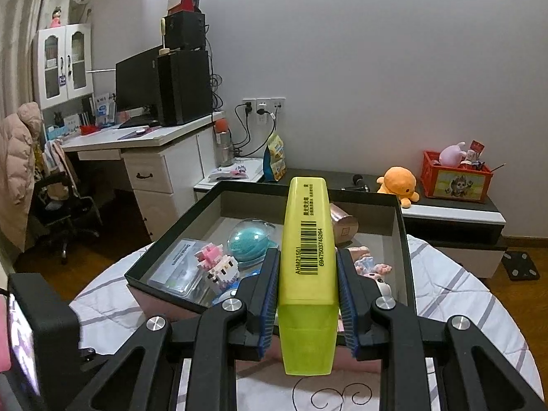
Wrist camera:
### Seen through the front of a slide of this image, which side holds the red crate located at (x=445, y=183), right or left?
right

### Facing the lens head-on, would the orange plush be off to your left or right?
left

